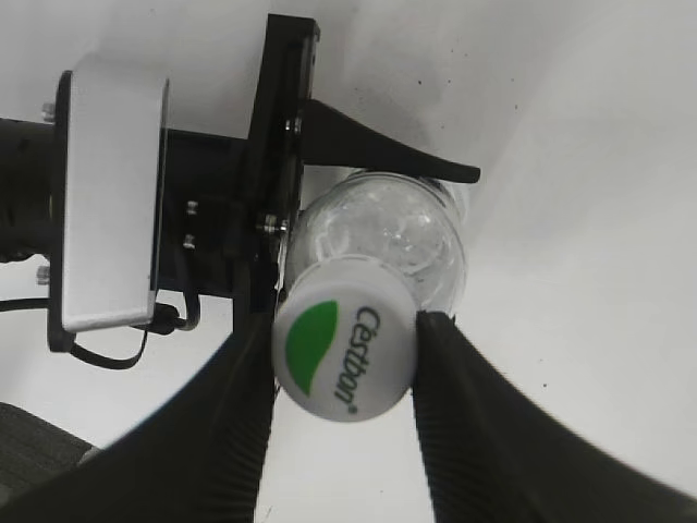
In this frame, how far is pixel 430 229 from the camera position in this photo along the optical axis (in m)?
0.167

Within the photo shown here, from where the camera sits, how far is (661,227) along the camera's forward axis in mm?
254

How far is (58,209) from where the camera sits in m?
0.136

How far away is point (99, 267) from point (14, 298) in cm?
23.7

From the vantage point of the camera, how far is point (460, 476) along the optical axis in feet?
0.272

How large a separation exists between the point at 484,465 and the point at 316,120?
0.149 metres

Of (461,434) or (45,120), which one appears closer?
(461,434)

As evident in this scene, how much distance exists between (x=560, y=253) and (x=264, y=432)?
7.93 inches

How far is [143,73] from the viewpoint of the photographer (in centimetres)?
13.8

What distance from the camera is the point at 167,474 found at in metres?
0.064

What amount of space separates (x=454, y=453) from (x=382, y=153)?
0.131m

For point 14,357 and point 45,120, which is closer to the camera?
point 45,120

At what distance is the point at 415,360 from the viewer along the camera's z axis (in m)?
0.112

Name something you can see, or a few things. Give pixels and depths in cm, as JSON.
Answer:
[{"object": "cap", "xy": [345, 353], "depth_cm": 11.0}]

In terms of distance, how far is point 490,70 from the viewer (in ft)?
0.828

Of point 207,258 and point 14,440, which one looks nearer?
point 207,258

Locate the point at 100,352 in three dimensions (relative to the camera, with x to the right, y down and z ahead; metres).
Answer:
(-0.152, 0.068, 0.328)

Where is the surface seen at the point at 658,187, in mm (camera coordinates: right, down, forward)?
(143, -25, 250)
